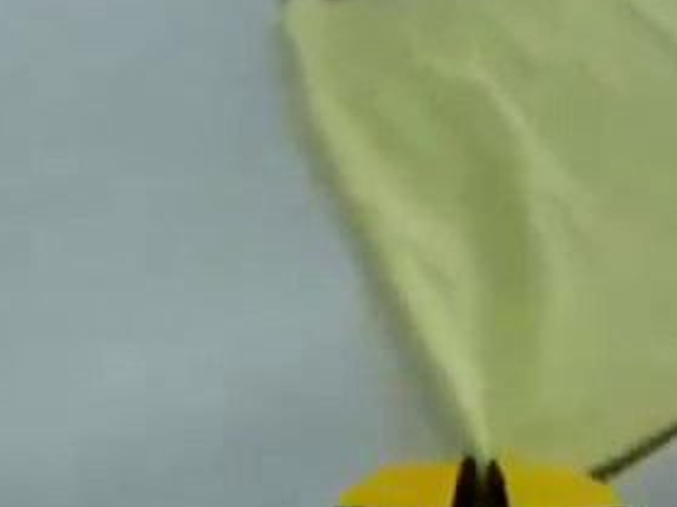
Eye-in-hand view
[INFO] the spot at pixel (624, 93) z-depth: 18 centimetres.
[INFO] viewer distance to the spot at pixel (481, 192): 17 centimetres.
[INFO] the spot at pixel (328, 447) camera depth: 14 centimetres.
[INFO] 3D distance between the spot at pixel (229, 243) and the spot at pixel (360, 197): 5 centimetres.
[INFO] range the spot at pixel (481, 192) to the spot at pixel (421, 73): 6 centimetres.
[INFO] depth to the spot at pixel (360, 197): 17 centimetres.
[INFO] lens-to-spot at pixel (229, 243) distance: 17 centimetres.
